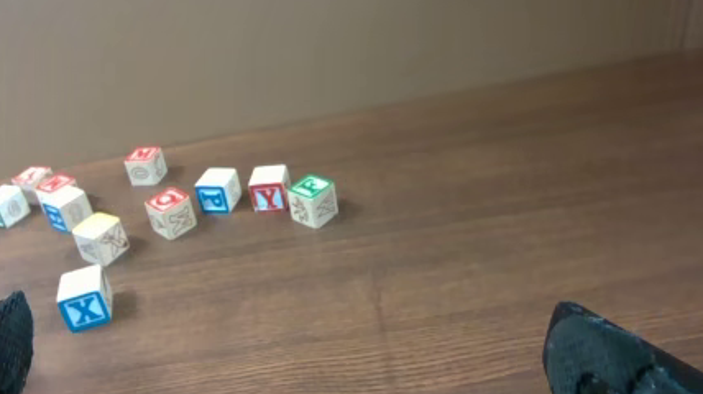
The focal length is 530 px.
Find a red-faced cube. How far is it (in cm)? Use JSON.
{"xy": [270, 179], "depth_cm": 46.3}
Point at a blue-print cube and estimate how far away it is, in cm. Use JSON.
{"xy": [84, 291], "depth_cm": 36.6}
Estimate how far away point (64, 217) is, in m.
0.492
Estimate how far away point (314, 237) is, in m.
0.427
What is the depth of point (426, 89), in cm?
63.1
